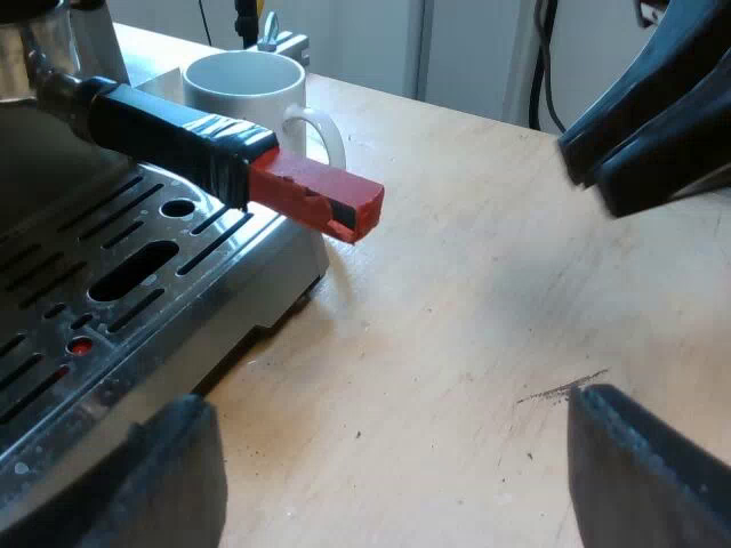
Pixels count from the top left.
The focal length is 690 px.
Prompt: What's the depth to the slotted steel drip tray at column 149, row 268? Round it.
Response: The camera is 14 inches from the slotted steel drip tray at column 149, row 268.

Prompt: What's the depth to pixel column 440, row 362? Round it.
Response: The camera is 15 inches from pixel column 440, row 362.

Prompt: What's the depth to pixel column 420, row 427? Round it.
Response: The camera is 14 inches from pixel column 420, row 427.

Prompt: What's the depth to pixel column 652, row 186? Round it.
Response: The camera is 9 inches from pixel column 652, row 186.

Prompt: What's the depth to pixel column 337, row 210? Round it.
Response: The camera is 9 inches from pixel column 337, row 210.

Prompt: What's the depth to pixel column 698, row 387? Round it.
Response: The camera is 15 inches from pixel column 698, row 387.

